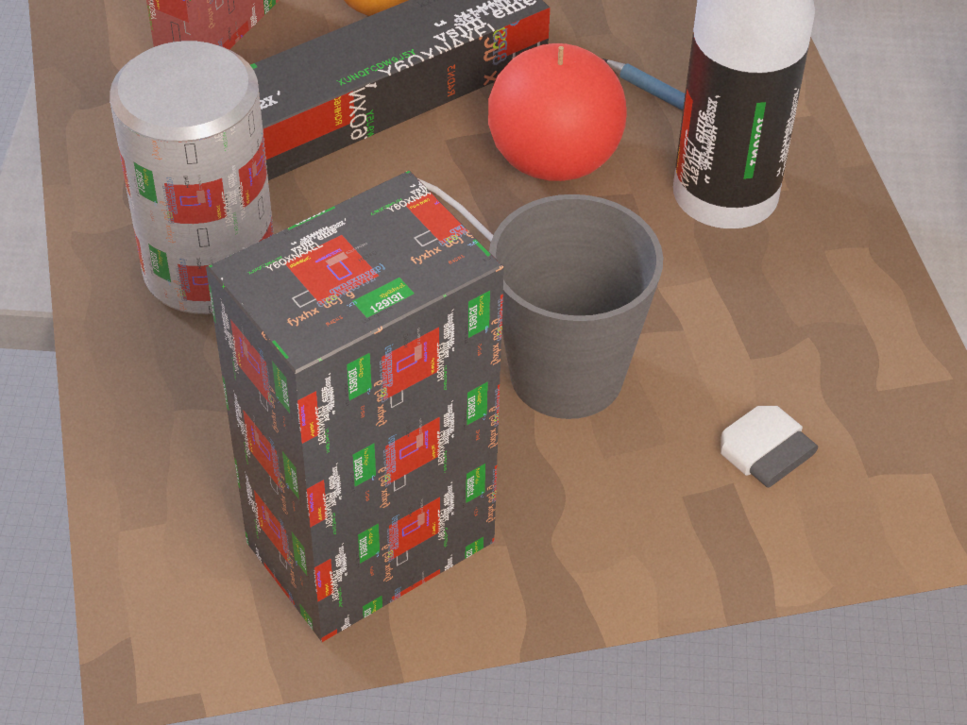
Prompt: How far back from the lens is the can at pixel x=191, y=164?
Options: 38.7 cm | 18.5 cm | 80.7 cm | 8.9 cm
Response: 80.7 cm

Prompt: Is it the plug at pixel x=767, y=445 or the box at pixel x=363, y=397 that's farther from the camera?
Options: the box | the plug
Response: the plug

Prompt: What distance separates the box at pixel x=363, y=397 from the can at pixel x=191, y=164?
Options: 34.9 cm | 19.1 cm
Response: 19.1 cm

Prompt: How far away from the viewer does point x=489, y=480 sit?
Options: 76.5 cm | 37.7 cm
Response: 76.5 cm

Prompt: Estimate the camera's range to point x=572, y=445.
Options: 57.3 cm | 84.0 cm
Response: 84.0 cm

Prompt: Between the plug at pixel x=767, y=445 and point x=745, y=160, how far is it?
Options: 146.5 cm | 15.2 cm | 32.3 cm | 68.8 cm
Response: 15.2 cm

